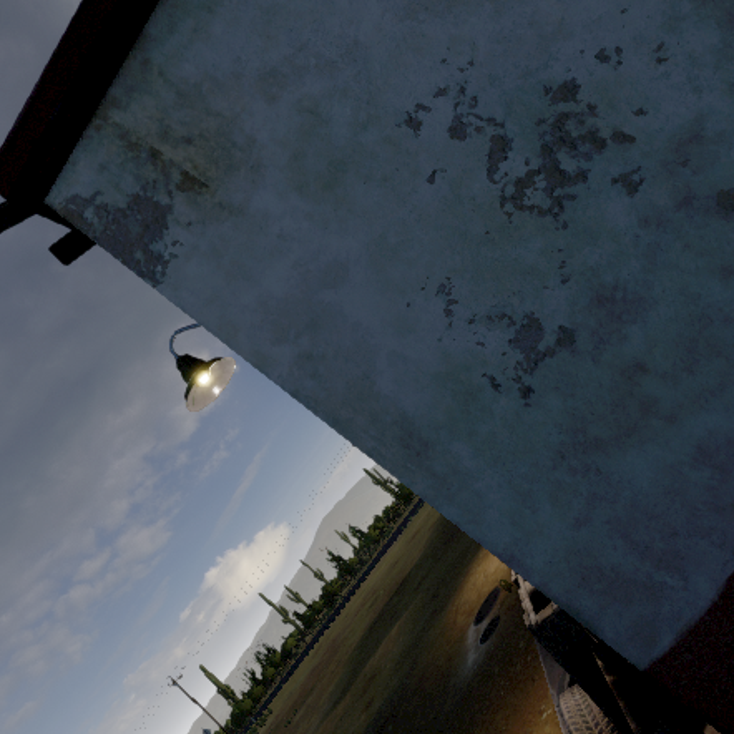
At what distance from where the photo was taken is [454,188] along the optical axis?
2128 mm

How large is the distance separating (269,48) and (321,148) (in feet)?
1.60

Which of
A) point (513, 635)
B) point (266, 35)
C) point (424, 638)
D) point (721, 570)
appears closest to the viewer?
point (721, 570)

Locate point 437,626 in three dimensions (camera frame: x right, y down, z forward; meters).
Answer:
(1.31, 4.90, 9.72)

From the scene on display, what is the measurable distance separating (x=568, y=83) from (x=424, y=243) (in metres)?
0.75

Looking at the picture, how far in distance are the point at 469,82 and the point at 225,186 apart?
1.05 meters

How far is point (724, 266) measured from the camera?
1.95 meters

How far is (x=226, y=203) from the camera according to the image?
7.52ft

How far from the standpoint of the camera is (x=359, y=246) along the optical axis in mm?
2177

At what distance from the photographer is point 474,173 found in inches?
83.5

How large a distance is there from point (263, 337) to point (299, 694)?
26.6m

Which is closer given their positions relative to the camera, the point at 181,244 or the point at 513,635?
the point at 181,244

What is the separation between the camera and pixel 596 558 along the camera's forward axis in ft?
6.38

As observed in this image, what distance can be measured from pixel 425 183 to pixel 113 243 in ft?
4.58

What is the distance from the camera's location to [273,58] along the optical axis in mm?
2296

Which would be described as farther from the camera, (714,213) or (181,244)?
(181,244)

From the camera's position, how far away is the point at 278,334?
2212mm

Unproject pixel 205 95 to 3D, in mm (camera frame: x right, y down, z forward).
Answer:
(-704, -1156, 2342)

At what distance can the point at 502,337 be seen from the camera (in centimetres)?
206

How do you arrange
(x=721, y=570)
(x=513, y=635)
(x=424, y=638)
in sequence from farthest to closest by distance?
(x=424, y=638) → (x=513, y=635) → (x=721, y=570)

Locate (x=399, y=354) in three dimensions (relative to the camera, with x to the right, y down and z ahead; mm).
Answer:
(120, -43, 2120)

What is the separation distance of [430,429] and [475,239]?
0.74 metres
